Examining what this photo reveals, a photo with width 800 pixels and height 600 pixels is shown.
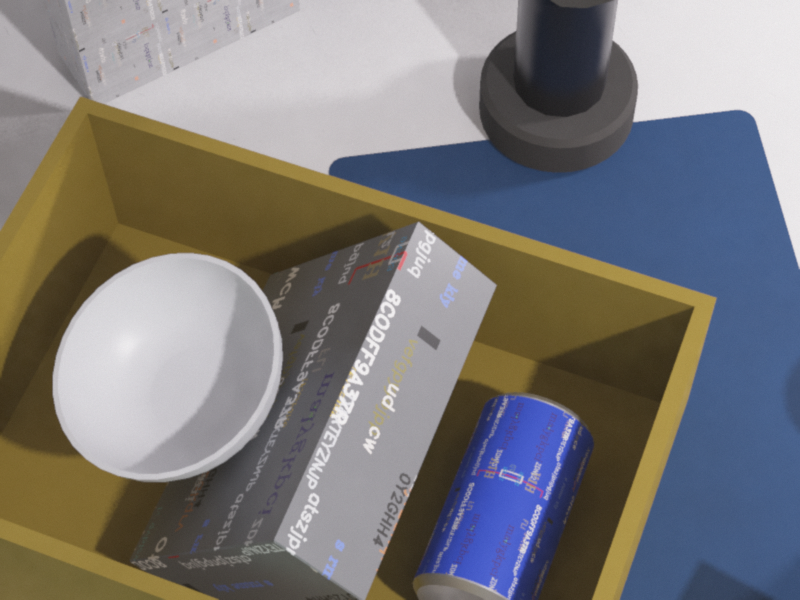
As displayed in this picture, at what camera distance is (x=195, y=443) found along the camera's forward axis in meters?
0.947

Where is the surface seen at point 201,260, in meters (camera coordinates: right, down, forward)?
(-0.107, -0.021, 0.945)

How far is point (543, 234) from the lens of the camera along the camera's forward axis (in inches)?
43.42

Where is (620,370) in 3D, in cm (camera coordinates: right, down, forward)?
(12.9, 4.1, 102.5)

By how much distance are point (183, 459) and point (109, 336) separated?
0.084 m

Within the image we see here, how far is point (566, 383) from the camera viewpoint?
1046 mm

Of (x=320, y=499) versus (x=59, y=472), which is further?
(x=59, y=472)

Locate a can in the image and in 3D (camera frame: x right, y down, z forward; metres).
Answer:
(507, 502), at (0.057, 0.108, 0.937)

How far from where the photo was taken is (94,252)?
1085mm

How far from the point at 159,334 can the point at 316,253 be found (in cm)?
11.8

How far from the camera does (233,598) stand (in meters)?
0.937

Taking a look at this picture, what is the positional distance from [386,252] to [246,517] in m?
0.162

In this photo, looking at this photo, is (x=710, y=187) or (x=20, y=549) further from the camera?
(x=710, y=187)

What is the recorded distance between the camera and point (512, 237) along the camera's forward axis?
0.960 meters

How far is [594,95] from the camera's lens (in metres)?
1.100

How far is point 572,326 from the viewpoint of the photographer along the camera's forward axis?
3.290ft

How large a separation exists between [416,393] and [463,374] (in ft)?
0.482

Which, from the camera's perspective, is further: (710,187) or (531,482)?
(710,187)
